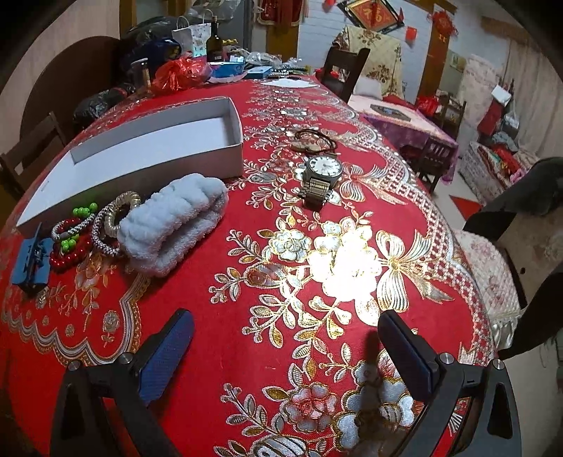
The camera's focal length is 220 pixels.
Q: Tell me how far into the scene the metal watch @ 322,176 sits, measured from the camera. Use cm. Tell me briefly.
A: From the lens, the metal watch @ 322,176 is about 18.6 centimetres away.
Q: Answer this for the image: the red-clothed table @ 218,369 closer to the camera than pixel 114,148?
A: Yes
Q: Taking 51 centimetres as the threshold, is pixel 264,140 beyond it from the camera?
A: No
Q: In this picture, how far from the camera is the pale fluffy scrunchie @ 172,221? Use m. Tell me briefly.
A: From where the picture was taken, the pale fluffy scrunchie @ 172,221 is about 0.114 metres away.
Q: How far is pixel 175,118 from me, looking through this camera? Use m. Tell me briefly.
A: Pixel 175,118 lies at roughly 0.283 metres from the camera.
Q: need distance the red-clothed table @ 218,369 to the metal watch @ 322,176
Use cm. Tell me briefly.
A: Measured in 3D, the distance from the red-clothed table @ 218,369 to the metal watch @ 322,176 is 17.1 centimetres.
